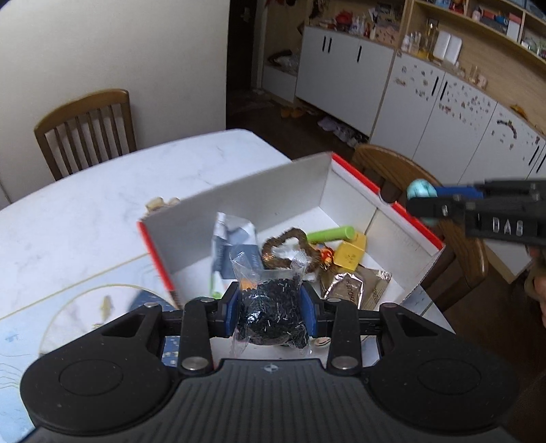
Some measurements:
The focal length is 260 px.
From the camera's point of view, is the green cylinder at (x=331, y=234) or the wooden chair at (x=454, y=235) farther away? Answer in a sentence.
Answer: I'd go with the wooden chair.
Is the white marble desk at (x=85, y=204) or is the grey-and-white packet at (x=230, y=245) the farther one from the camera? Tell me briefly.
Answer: The white marble desk, by depth.
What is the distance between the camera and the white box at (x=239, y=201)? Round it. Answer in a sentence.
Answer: The depth is 31 centimetres.
